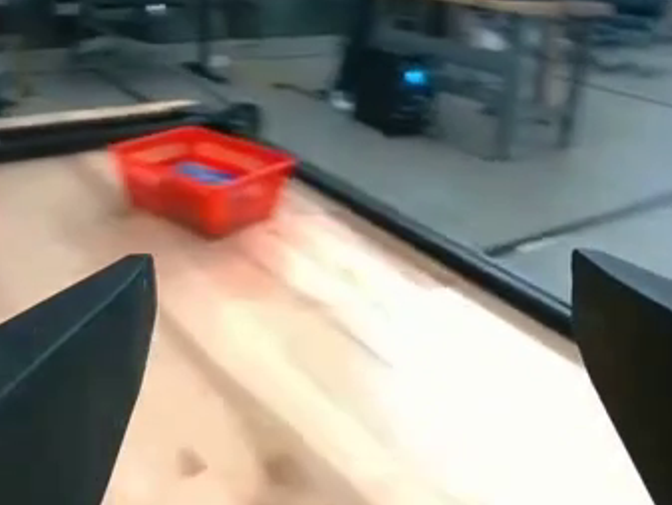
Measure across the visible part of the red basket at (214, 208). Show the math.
Physical size ≈ 17.2 cm
Opposite edges: (115, 145), (274, 205)
Size in pixels = √((274 - 115)² + (205 - 145)²) = 170 px
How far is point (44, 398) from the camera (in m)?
0.071
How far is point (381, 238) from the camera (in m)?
0.609
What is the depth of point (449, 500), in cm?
32.8
